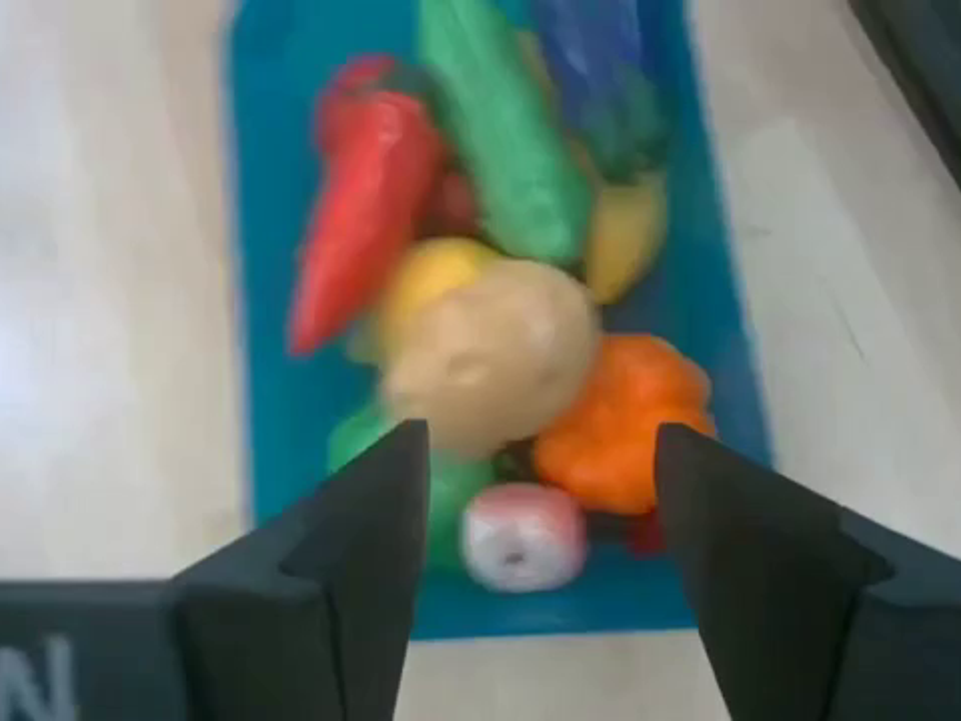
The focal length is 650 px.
- What's the range from the camera to the tan potato @ x=485, y=371? Use cm.
- Approx. 15 cm
- What's the range from the camera to the red pepper @ x=359, y=191? Use cm.
- Approx. 17 cm
- Before grasping the red pepper @ x=359, y=191, what lateral and vertical alignment move is needed? Use cm.
- Left 4 cm, then up 4 cm
